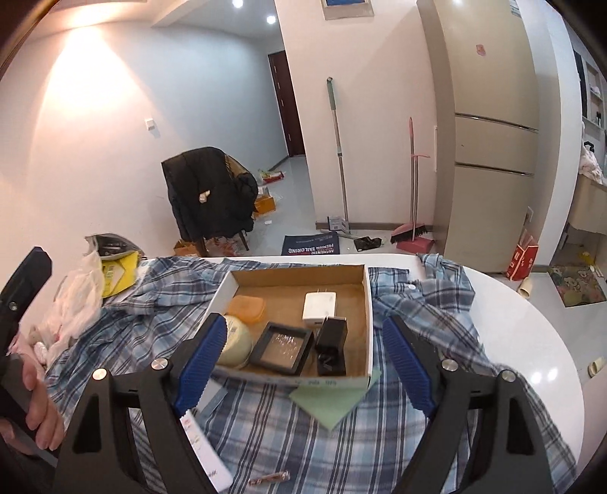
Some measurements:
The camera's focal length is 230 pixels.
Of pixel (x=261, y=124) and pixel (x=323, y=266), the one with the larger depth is pixel (x=261, y=124).
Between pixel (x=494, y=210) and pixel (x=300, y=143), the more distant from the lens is pixel (x=300, y=143).
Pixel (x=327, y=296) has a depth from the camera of 34 cm.
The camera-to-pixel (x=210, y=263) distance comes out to 49 cm.
